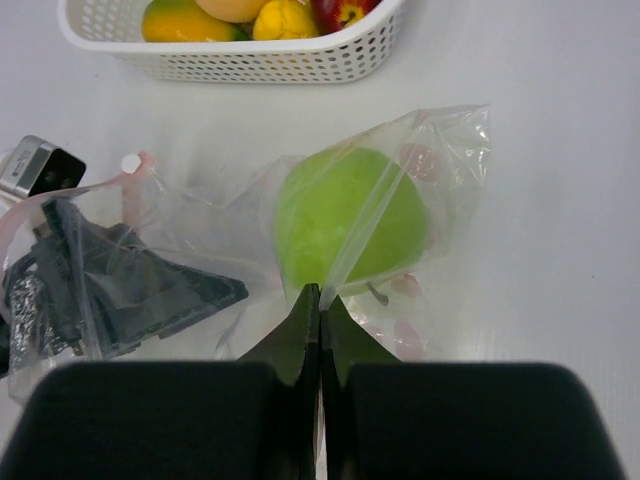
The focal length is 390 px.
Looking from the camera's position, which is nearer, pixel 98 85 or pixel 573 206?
pixel 573 206

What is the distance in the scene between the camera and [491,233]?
0.306 meters

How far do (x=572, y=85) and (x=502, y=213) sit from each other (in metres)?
0.120

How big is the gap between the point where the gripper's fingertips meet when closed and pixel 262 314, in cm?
20.9

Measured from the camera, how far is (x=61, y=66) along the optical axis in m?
0.498

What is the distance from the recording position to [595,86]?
307 millimetres

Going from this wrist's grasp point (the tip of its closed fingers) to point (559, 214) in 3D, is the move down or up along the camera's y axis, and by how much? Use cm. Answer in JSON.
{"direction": "up", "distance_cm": 4.2}

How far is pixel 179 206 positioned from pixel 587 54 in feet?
1.259

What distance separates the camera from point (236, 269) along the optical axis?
35.9cm

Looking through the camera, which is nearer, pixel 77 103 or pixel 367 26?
pixel 367 26

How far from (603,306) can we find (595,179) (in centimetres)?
9.5

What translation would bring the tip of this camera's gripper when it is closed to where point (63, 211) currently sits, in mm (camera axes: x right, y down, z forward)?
(-155, -39, 84)

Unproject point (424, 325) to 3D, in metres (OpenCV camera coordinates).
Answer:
(0.079, 0.064, 0.306)

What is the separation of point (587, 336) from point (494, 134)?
16.9cm

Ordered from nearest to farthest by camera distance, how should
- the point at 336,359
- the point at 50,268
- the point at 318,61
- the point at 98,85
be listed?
the point at 336,359
the point at 50,268
the point at 318,61
the point at 98,85

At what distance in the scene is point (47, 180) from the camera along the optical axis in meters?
0.269

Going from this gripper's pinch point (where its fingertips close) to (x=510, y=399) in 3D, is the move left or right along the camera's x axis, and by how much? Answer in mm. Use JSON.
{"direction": "right", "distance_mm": 17}

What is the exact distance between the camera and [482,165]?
12.46 inches

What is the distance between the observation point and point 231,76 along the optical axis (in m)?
0.381

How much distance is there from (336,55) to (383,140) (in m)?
0.078

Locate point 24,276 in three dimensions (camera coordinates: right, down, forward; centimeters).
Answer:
(-18.3, 2.0, 23.6)

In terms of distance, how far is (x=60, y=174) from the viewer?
278 mm

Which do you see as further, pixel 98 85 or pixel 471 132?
pixel 98 85

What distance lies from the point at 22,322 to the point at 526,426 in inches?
11.47

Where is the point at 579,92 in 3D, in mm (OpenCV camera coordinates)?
(204, -121, 309)

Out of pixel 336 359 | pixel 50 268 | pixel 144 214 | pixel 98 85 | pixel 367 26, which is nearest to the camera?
pixel 336 359

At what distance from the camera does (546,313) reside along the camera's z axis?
284 mm
